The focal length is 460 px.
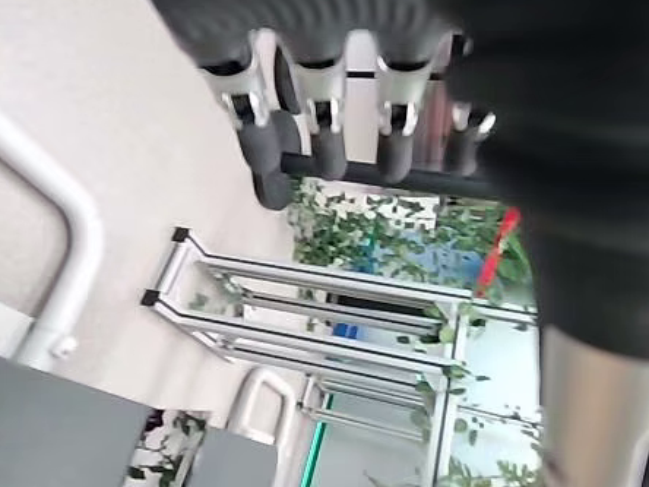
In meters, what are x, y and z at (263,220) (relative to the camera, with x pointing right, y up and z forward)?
(-0.183, 0.067, 1.464)

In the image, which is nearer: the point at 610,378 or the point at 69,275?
the point at 610,378

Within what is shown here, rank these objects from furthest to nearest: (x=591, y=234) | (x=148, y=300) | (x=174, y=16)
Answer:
(x=148, y=300) > (x=174, y=16) > (x=591, y=234)

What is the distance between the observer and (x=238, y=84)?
13.6 centimetres

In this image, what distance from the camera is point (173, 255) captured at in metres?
0.989

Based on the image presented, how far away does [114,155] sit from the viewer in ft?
2.721

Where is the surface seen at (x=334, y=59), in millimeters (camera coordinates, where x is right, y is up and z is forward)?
(3, 47, 126)

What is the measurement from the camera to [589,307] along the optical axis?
6.7 cm

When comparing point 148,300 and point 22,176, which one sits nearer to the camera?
point 22,176

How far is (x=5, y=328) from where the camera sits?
2.096 feet

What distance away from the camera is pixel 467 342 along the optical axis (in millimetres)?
906

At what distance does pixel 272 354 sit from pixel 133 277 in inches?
16.89

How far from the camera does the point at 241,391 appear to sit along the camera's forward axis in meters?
1.356

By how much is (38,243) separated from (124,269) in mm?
191

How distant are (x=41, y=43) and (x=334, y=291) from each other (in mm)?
679

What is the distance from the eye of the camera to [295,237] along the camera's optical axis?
1.770m

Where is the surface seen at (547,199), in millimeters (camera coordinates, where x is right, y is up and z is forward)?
(32, 6, 65)

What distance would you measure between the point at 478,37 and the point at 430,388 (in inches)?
34.63

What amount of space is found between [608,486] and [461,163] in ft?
0.370

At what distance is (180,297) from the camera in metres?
1.037

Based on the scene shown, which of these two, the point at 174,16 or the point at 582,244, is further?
the point at 174,16

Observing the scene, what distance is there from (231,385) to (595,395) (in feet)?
4.383

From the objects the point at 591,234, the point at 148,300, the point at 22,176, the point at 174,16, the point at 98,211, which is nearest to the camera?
the point at 591,234
